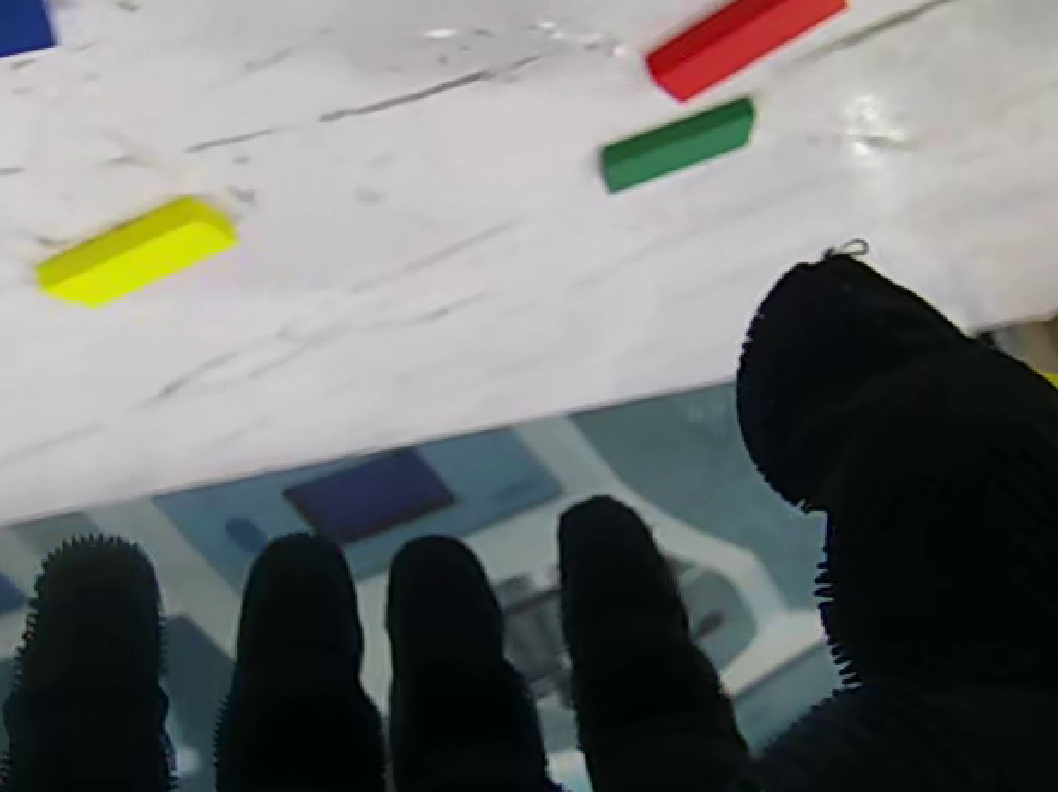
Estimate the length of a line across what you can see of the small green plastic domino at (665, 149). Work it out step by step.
Real span: about 4.4 cm
Edges: (602, 172), (754, 119)
Span in the image = sqrt((754 - 602)^2 + (172 - 119)^2) = 161 px
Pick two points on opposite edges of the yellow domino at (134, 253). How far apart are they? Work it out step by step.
Real span: about 4.6 cm
Edges: (49, 292), (224, 214)
Span in the image = sqrt((224 - 49)^2 + (292 - 214)^2) = 192 px
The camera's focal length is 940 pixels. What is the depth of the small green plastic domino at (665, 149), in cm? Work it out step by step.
Depth = focal length * real span / span in the image = 940 * 4.4 / 161 = 25.7 cm
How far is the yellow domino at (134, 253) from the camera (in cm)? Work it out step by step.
Depth = focal length * real span / span in the image = 940 * 4.6 / 192 = 22.5 cm
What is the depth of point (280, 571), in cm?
13.1
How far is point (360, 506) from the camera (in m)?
0.714
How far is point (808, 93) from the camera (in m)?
0.256
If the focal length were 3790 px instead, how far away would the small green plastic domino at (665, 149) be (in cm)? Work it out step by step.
Depth = focal length * real span / span in the image = 3790 * 4.4 / 161 = 103.6 cm
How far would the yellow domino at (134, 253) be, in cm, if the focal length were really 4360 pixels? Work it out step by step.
Depth = focal length * real span / span in the image = 4360 * 4.6 / 192 = 104.5 cm
